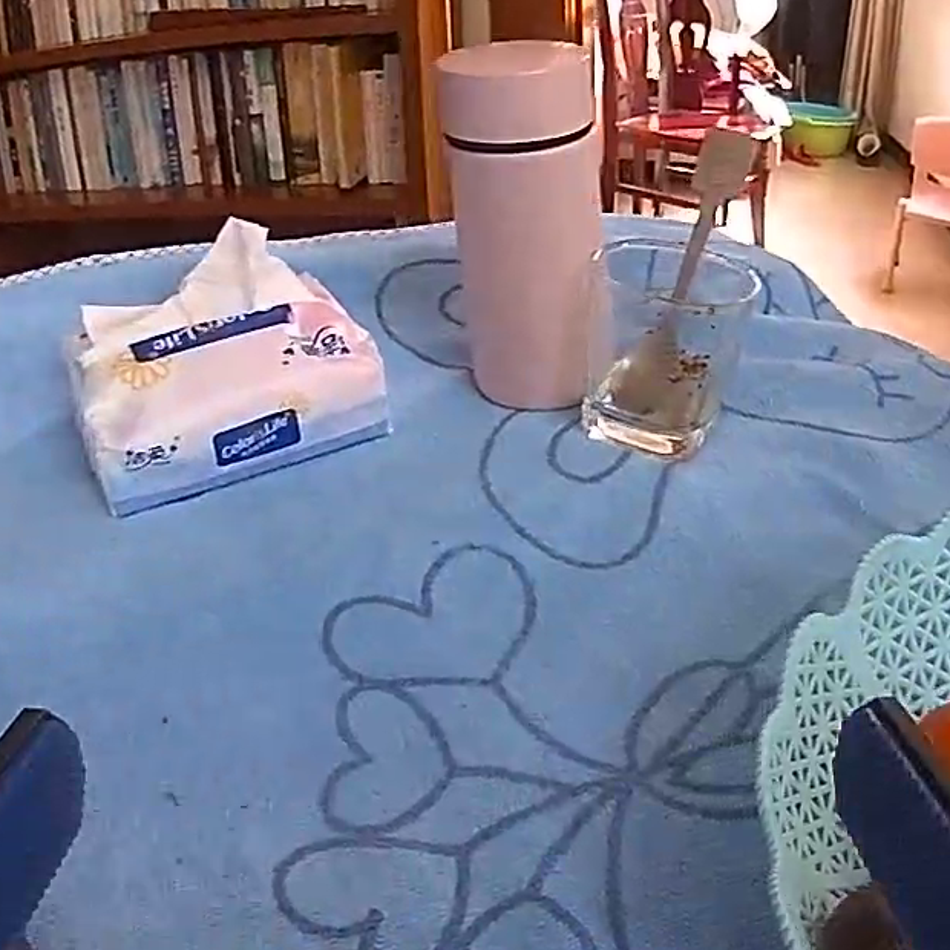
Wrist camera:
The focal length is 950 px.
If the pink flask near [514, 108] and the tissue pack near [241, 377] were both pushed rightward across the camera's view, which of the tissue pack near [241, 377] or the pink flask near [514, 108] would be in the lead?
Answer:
the pink flask
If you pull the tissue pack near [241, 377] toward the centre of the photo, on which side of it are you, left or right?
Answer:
right
